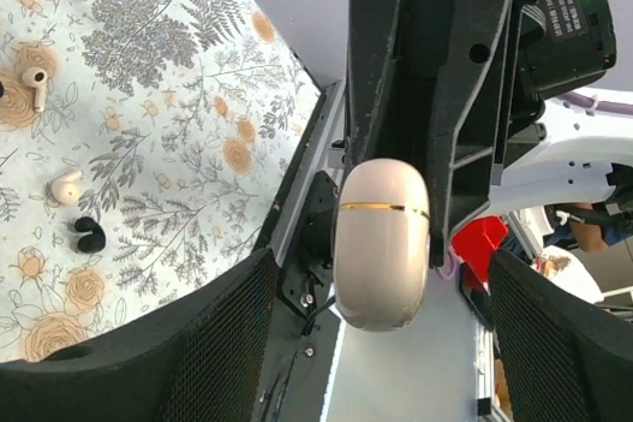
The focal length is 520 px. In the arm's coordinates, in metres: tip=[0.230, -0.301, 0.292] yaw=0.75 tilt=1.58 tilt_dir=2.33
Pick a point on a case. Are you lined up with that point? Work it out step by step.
Case: pixel (382, 245)
Where the gripper would land if lowered straight down: (384, 255)
Gap right in the image: about -0.012 m
Gap up in the image: about -0.005 m
Image right, in the arm's axes = (cos(yaw), sin(yaw)) = (cos(0.75), sin(0.75)) = (0.732, 0.682)
Image up, in the arm's axes = (-sin(yaw), cos(yaw)) = (-0.682, 0.732)
Move = gap right * image right + gap up * image up = -0.012 * (0.732, 0.682) + (-0.005) * (-0.682, 0.732) = (-0.005, -0.012) m
Goal = tip + move = (0.230, -0.301) + (-0.005, -0.012) = (0.225, -0.313) m
Distance to move = sqrt((-0.005)^2 + (-0.012)^2) = 0.013 m
Lined up (within 0.02 m)? 0.013 < 0.02, so yes
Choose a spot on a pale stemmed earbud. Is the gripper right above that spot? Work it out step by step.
Pale stemmed earbud: pixel (33, 83)
Where the gripper would land if lowered straight down: (384, 255)
Gap right in the image: about -0.051 m
Gap up in the image: about 0.208 m
Image right, in the arm's axes = (cos(yaw), sin(yaw)) = (cos(0.75), sin(0.75)) = (0.732, 0.682)
Image up, in the arm's axes = (-sin(yaw), cos(yaw)) = (-0.682, 0.732)
Move = gap right * image right + gap up * image up = -0.051 * (0.732, 0.682) + 0.208 * (-0.682, 0.732) = (-0.179, 0.117) m
Goal = tip + move = (0.230, -0.301) + (-0.179, 0.117) = (0.051, -0.184) m
Distance to move = sqrt((-0.179)^2 + 0.117^2) = 0.214 m
Lined up (within 0.02 m)? 0.214 >= 0.02, so no
